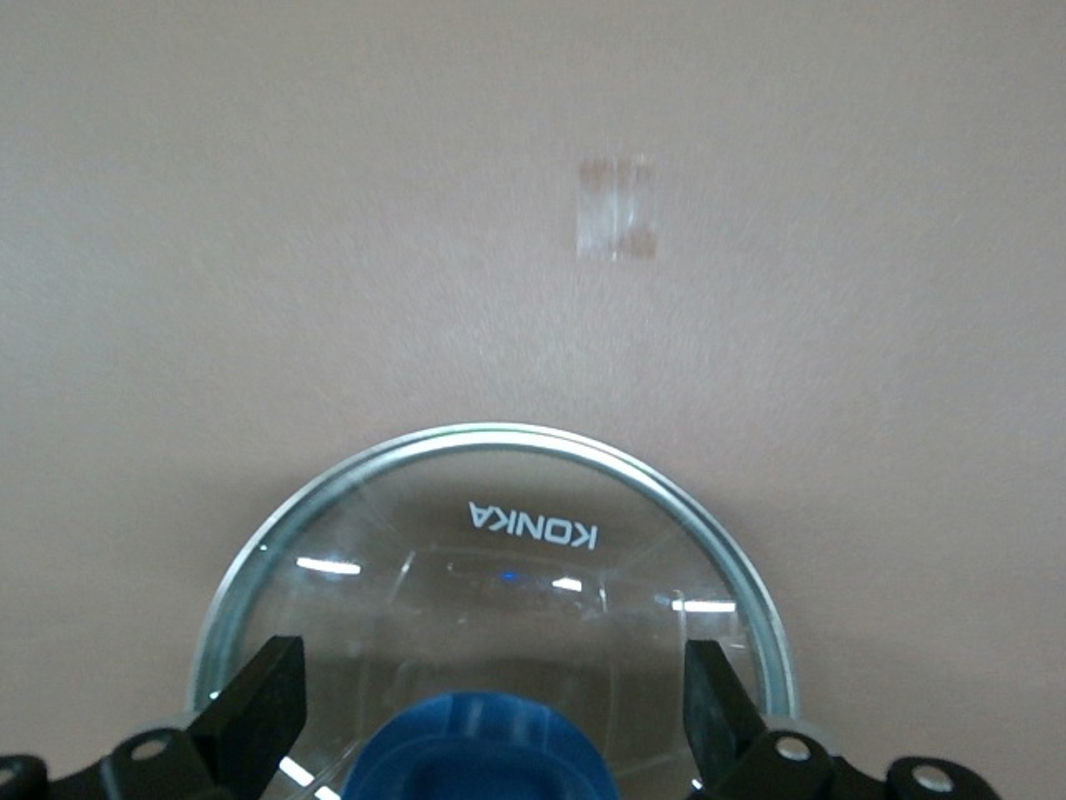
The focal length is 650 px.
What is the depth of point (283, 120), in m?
0.191
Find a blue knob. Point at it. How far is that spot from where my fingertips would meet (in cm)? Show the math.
Where the fingertips would meet: pixel (497, 651), depth ≈ 16.4 cm
Blue knob: pixel (483, 760), depth ≈ 13.2 cm
Forward = object depth − fingertip depth = 13.2 − 16.4 = -3.2 cm
Right of the fingertips ≈ -0.1 cm
Down from the fingertips ≈ 1.1 cm
Total distance = √(forward² + right² + down²) = √((-3.2)² + (-0.1)² + 1.1²) = 3.4 cm
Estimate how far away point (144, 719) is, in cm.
18.9
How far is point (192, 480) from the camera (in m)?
0.190
